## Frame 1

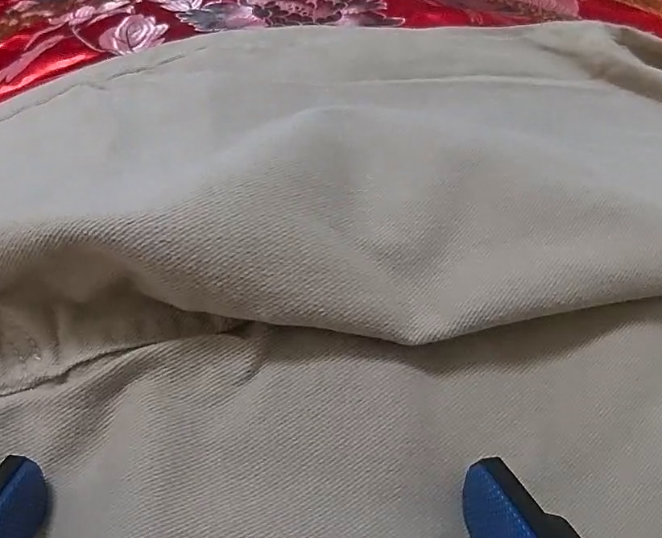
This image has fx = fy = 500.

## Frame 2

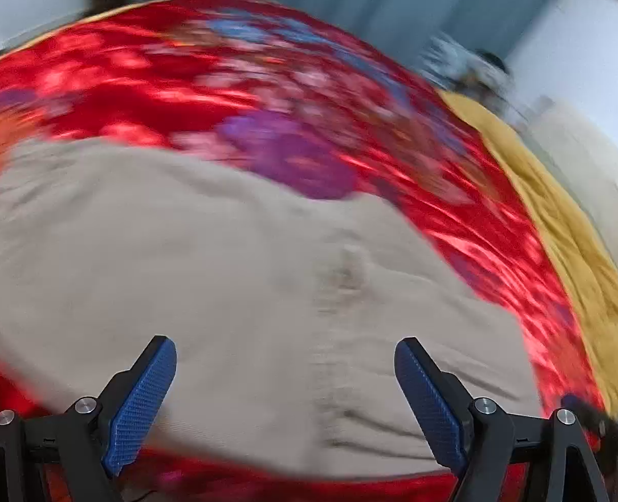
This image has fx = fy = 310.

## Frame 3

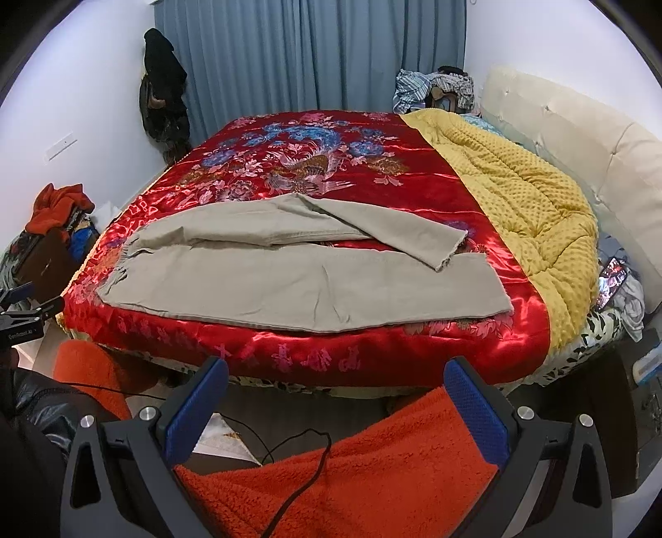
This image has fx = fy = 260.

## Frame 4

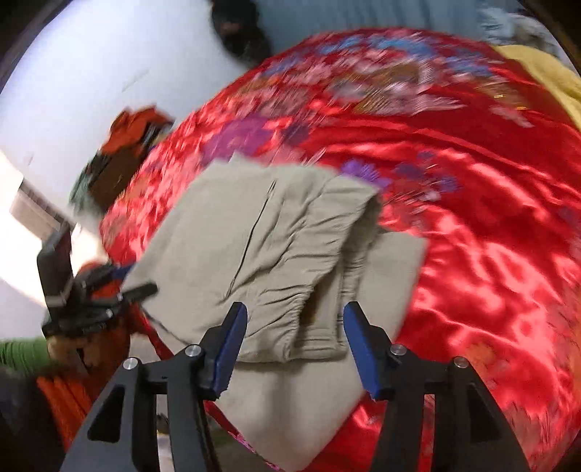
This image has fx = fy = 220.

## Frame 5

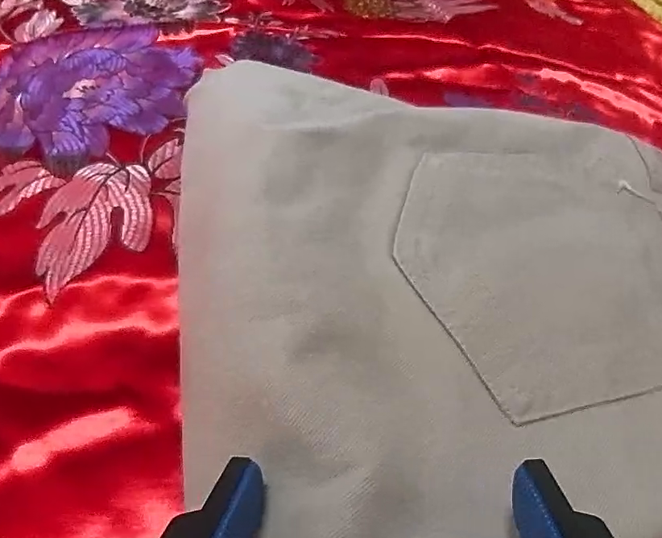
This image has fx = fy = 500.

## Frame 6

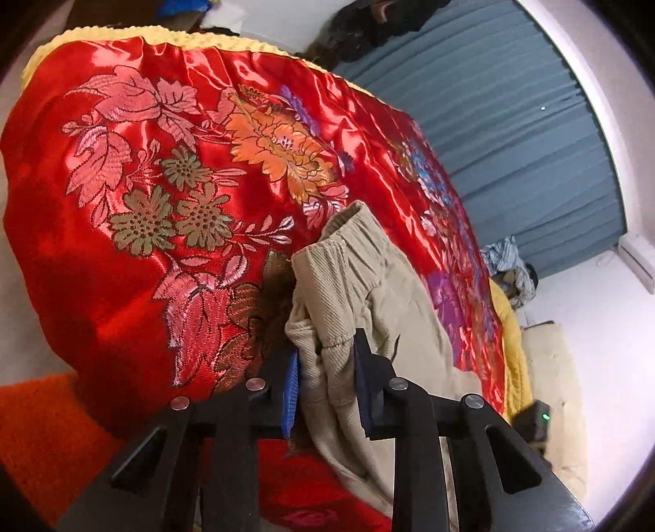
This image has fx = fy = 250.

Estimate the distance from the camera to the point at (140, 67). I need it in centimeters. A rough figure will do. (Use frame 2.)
Around 34 cm.
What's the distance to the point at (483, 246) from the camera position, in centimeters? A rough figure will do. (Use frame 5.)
Around 17 cm.
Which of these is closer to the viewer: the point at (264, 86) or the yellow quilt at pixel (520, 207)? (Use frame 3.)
The yellow quilt at pixel (520, 207).
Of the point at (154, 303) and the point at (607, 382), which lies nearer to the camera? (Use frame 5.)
The point at (607, 382).
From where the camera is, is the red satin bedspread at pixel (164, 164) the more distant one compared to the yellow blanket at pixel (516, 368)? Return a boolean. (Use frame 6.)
False
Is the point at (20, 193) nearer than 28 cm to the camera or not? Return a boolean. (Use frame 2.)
True
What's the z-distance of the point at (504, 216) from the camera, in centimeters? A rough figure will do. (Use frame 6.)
Around 189 cm.
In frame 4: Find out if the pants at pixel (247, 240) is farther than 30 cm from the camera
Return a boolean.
False
